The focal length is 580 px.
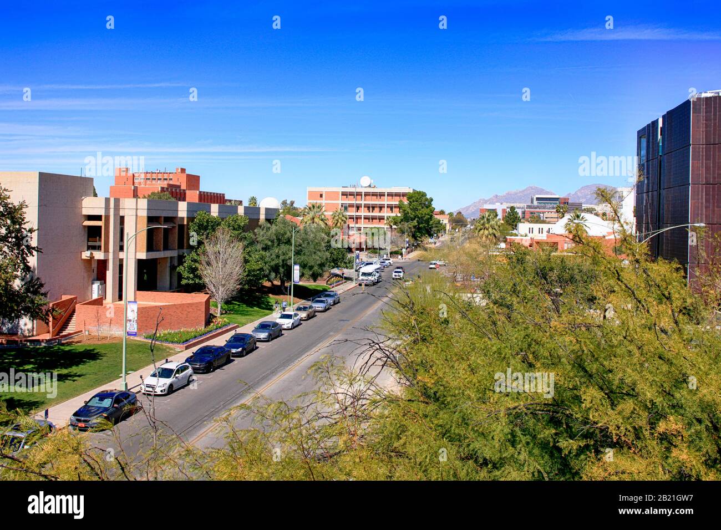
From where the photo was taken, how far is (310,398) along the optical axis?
1952 cm

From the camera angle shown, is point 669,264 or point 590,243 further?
point 669,264

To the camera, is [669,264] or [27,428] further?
[669,264]

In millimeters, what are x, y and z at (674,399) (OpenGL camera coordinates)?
(4160, -1788, -7676)

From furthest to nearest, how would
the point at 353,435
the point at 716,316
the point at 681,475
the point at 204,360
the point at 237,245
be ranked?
1. the point at 237,245
2. the point at 204,360
3. the point at 716,316
4. the point at 353,435
5. the point at 681,475

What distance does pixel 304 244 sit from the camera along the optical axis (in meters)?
49.9

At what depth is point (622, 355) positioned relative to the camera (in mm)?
8445

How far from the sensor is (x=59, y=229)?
114ft

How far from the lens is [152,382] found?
22562 mm

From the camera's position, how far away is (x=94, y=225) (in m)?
37.2

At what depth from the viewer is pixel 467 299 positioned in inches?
753

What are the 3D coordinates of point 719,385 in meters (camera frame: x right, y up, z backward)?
(4.48, -1.50, -7.23)

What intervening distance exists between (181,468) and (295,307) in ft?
120

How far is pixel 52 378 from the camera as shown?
78.5ft

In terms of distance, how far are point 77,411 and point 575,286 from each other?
16037mm

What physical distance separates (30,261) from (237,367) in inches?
541

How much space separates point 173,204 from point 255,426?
30.1m

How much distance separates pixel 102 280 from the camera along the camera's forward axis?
40.9m

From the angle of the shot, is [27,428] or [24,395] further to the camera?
[24,395]

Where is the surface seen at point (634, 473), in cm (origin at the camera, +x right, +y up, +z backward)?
(339, -258, -717)

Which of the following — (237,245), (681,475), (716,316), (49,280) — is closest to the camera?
(681,475)

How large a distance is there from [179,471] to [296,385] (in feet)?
52.4

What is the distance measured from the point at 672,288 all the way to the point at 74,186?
35656mm
